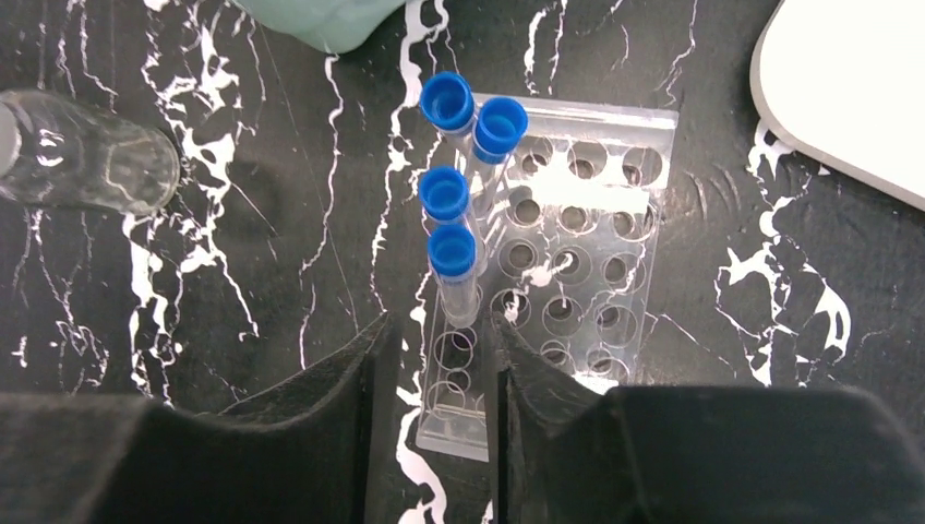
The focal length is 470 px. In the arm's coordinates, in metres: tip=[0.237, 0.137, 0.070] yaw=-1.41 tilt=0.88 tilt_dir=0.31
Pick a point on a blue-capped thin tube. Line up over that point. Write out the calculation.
Blue-capped thin tube: at (451, 242)
Where the gripper would land: (466, 307)
Error right in the picture ≈ 0.009 m (measured parallel to the ground, though from here the point appears left of the landing spot)
Error up in the picture ≈ 0.024 m
Picture right, in the arm's axes = (cos(yaw), sin(yaw)) = (cos(-1.41), sin(-1.41)) = (0.160, -0.987)
Picture up, in the arm's axes = (-sin(yaw), cos(yaw)) = (0.987, 0.160)
Move = error right × picture right + error up × picture up = 0.009 × (0.160, -0.987) + 0.024 × (0.987, 0.160) = (0.025, -0.005) m
Goal = tip + move = (0.237, 0.137) + (0.025, -0.005) = (0.262, 0.132) m
Length of the move = √(0.025² + (-0.005)²) = 0.025 m
Lined up before moving (within 0.02 m)? 0.025 ≥ 0.02, so no
